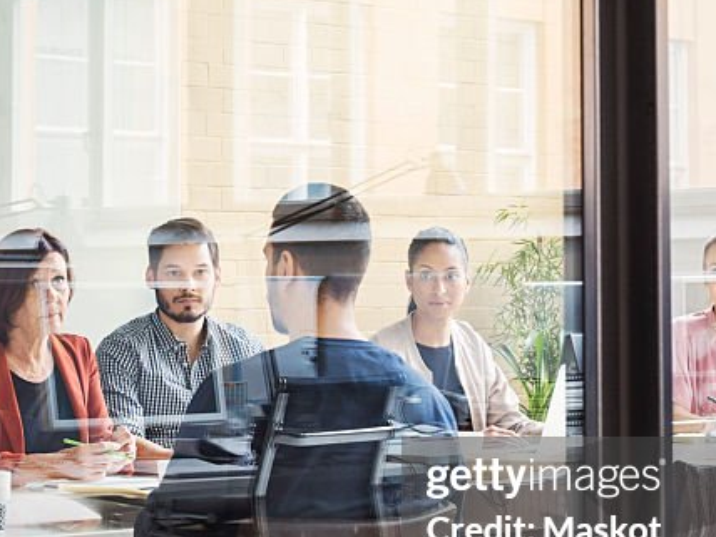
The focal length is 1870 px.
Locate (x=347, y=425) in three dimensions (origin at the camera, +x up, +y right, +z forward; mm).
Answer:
(-247, -17, 2938)

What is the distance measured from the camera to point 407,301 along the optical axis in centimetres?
302

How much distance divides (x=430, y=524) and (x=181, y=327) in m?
0.61

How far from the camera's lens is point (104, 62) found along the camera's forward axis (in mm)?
2609

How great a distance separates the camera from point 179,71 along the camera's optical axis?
8.89 feet

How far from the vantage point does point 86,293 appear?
2.58m

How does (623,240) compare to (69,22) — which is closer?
(69,22)

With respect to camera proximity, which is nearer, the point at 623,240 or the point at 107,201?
the point at 107,201

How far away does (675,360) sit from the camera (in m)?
3.25

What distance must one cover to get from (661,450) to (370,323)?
614 mm

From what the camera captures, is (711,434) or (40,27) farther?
(711,434)

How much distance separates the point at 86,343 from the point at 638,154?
3.78ft

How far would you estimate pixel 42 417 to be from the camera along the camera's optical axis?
2.53m

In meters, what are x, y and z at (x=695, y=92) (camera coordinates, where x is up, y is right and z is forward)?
(0.30, 0.58, 3.27)

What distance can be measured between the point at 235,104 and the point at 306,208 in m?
0.21

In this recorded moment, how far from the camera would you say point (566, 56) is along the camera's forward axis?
3.28 m

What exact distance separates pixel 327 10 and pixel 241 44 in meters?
0.18

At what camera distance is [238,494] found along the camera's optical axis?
2780 mm

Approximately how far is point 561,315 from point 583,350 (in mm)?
75

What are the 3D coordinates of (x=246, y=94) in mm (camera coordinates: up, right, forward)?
(260, -167, 2801)

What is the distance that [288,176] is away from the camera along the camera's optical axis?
9.35 ft
